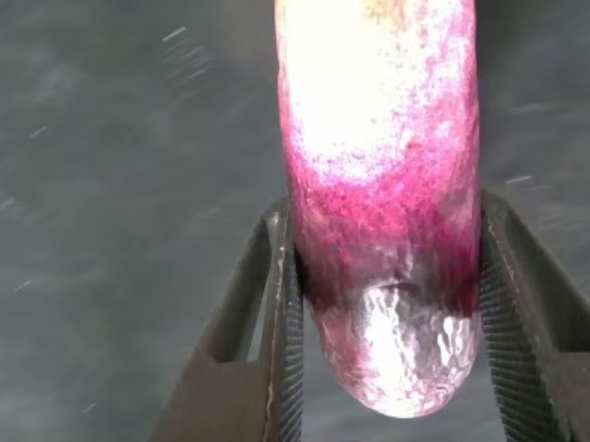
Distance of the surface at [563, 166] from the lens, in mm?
Roughly 166 millimeters.

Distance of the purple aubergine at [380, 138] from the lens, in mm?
Roughly 77 millimeters.

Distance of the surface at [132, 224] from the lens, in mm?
Roughly 176 millimeters.

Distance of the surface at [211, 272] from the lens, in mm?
Roughly 192 millimeters.

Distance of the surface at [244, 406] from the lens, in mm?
Roughly 68 millimeters.

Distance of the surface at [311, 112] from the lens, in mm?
Roughly 82 millimeters.

